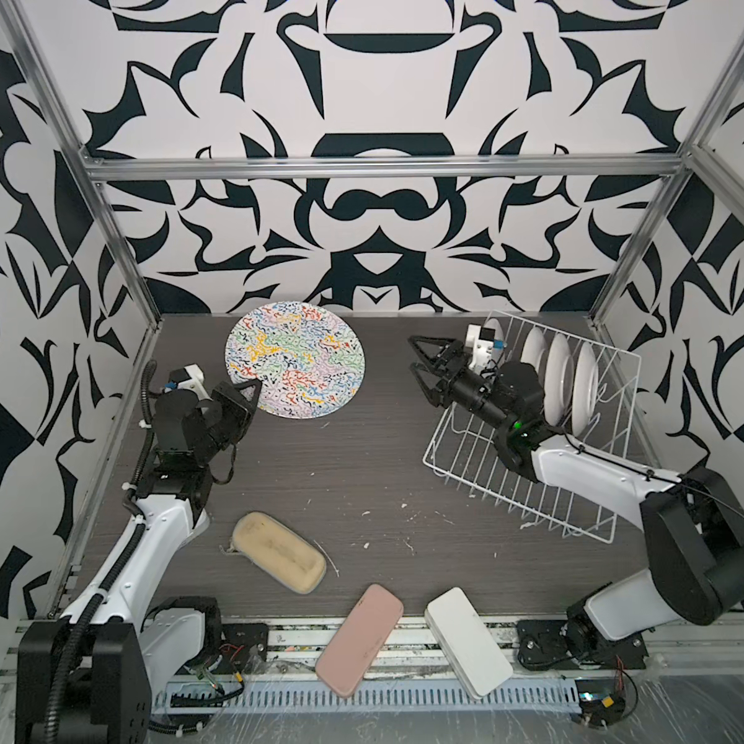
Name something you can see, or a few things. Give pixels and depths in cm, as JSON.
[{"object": "beige glasses case", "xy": [279, 551], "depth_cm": 81.7}]
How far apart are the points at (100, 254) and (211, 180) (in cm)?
31.1
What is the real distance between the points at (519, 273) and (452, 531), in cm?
68.2
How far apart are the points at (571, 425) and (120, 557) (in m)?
0.798
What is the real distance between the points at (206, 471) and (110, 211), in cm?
71.2
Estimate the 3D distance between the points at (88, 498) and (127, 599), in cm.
62.7
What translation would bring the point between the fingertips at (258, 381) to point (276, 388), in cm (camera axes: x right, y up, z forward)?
3.1, -1.2, 0.3
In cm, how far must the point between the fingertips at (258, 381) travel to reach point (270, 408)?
5.6
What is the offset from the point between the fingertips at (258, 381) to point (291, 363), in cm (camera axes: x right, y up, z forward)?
5.2, 3.3, 3.8
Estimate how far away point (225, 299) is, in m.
1.261
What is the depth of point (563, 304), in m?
1.265
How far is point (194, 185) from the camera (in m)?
1.004
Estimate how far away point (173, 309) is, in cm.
126.9
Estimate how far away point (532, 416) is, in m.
0.684
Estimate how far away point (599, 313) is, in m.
1.262
